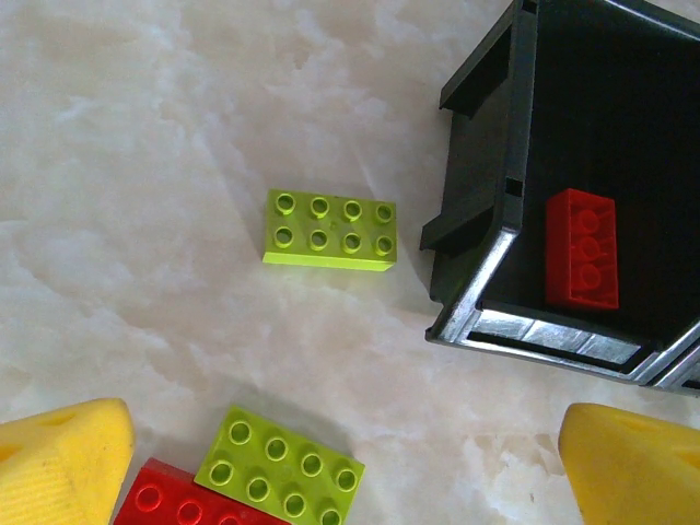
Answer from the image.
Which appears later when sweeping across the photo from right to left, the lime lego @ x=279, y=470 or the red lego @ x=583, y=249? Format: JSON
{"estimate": "the lime lego"}

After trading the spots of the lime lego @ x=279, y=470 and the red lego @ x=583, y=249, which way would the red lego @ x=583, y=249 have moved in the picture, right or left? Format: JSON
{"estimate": "left"}

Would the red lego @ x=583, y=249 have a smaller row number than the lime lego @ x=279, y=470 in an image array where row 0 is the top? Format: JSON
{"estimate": "yes"}

